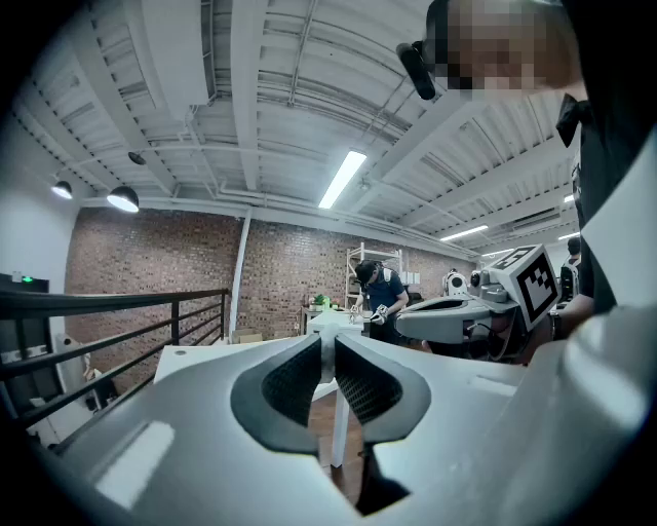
Question: Can you tell me whether pixel x=206, y=249 or pixel x=306, y=144 is closer to the camera? Answer in a sentence.
Answer: That would be pixel x=306, y=144.

Question: Pixel x=209, y=156 vs pixel x=404, y=241: is the first one farther from the camera?
Answer: no

Question: For this image, determine the depth of pixel x=433, y=232. Give it in m. Answer in a sentence.
Answer: The depth is 4.2m.

Question: Is pixel x=250, y=212 set back farther from the camera than pixel x=455, y=226?
Answer: no

Question: For the log: distance between pixel x=209, y=156 and pixel x=433, y=232? Give it in m. Tell me briefly.
Answer: Roughly 5.7m in a straight line.

Question: Compute the norm of the vector from pixel x=206, y=249 to pixel x=455, y=226. Give it in m. Tell me briefly.
Answer: approx 6.1m

